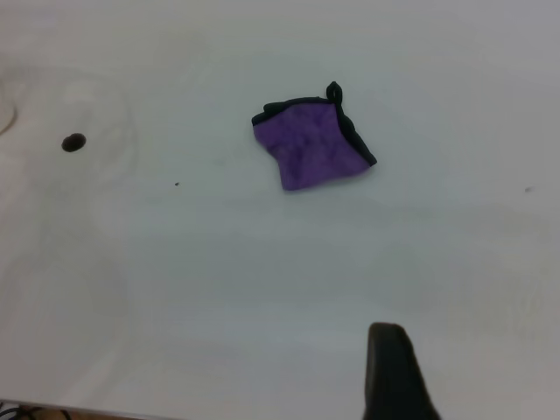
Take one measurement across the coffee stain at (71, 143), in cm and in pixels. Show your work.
Actual size ≈ 2.8 cm
Opposite edges: (63, 149), (84, 136)
Size in the image = √((84 − 63)² + (149 − 136)²) = 25 px
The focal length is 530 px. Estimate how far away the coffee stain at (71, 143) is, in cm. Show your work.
Distance = focal length × actual size / size in the image = 530 × 2.8 / 25 = 59.4 cm
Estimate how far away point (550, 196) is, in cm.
54.3
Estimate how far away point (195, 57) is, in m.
0.70
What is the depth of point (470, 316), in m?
0.48
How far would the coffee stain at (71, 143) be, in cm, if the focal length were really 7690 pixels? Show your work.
Distance = focal length × actual size / size in the image = 7690 × 2.8 / 25 = 861.3 cm
